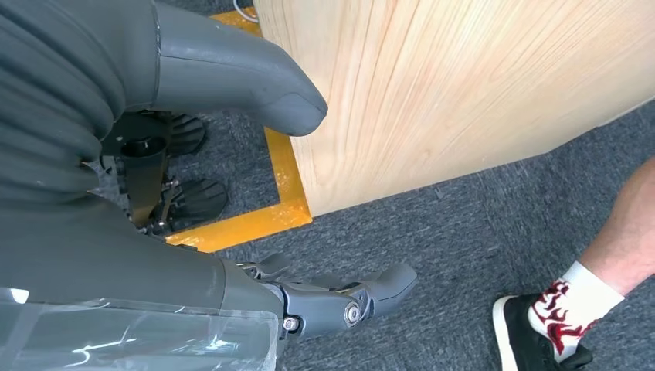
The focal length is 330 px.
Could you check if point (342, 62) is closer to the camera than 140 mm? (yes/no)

No

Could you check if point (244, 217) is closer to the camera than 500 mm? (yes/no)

No

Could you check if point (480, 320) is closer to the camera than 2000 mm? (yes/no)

Yes

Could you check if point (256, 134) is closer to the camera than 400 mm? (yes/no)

No

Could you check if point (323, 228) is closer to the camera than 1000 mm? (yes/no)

Yes

